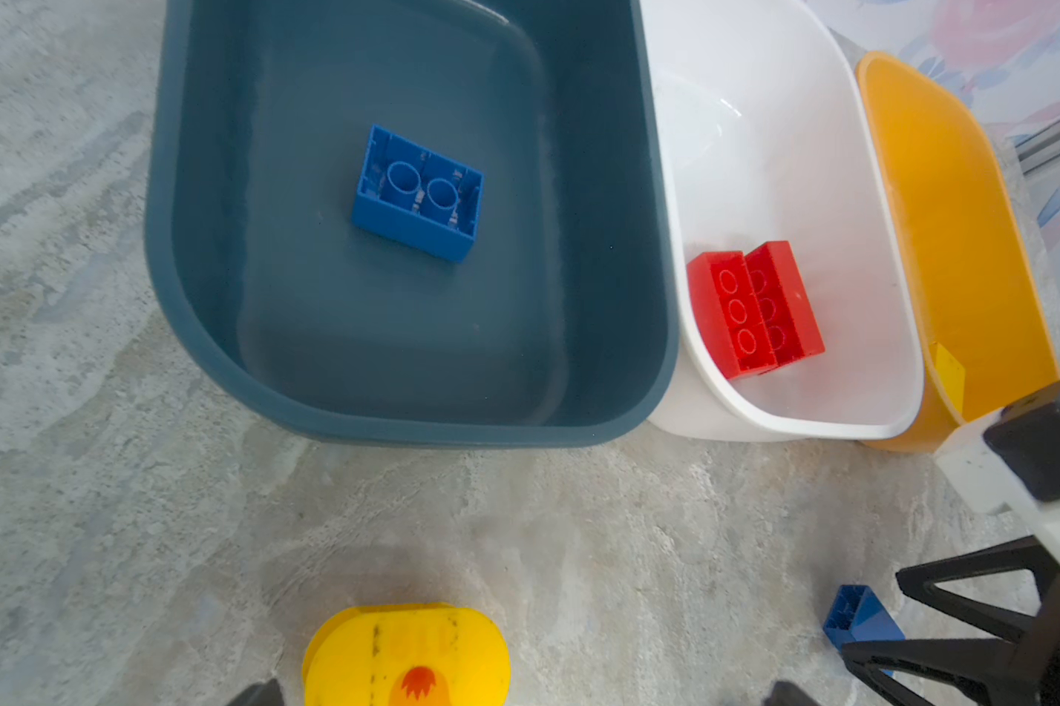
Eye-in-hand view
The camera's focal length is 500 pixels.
What's the straight distance from the blue brick located at (416, 194) over to the yellow tub located at (986, 342) in cm? Round it. Around 41 cm.
For a two-finger grasp, how wide is the blue brick located at (416, 194) in cm? Round it. Around 5 cm.
Say the depth of the blue tub located at (362, 340). Use cm. Round it. Around 20 cm.
